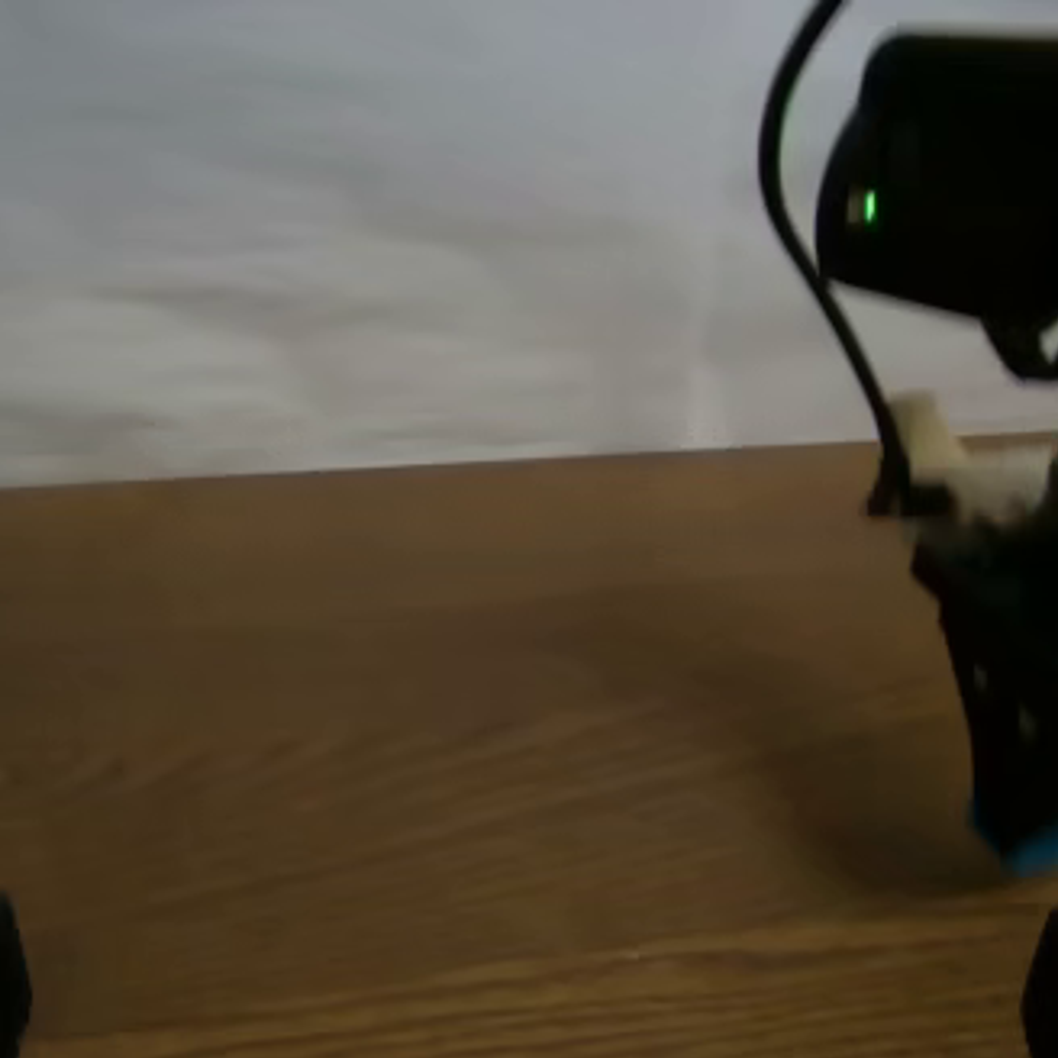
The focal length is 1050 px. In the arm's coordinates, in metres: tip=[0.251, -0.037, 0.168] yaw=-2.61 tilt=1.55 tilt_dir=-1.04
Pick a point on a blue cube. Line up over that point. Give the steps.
Blue cube: pixel (1043, 849)
Going straight down, the gripper lands: below the image
Offset right in the image ≈ 0.159 m
Offset up in the image ≈ 0.192 m
Image right, in the arm's axes = (cos(yaw), sin(yaw)) = (cos(-2.61), sin(-2.61)) = (-0.862, -0.507)
Image up, in the arm's axes = (-sin(yaw), cos(yaw)) = (0.507, -0.862)
Move = offset right × image right + offset up × image up = 0.159 × (-0.862, -0.507) + 0.192 × (0.507, -0.862) = (-0.040, -0.246) m
Goal = tip + move = (0.251, -0.037) + (-0.040, -0.246) = (0.211, -0.283) m
Distance to move = √((-0.040)² + (-0.246)²) = 0.249 m
Lined up to begin with (within 0.02 m)? 0.249 ≥ 0.02, so no
